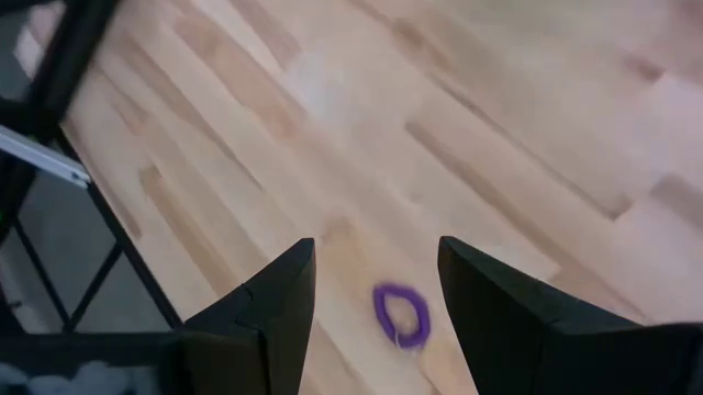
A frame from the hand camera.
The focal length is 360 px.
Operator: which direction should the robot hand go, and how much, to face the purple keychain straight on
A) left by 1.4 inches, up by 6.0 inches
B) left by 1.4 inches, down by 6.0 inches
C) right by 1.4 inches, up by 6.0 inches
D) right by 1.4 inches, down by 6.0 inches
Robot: D
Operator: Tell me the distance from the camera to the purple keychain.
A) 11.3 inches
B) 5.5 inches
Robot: A
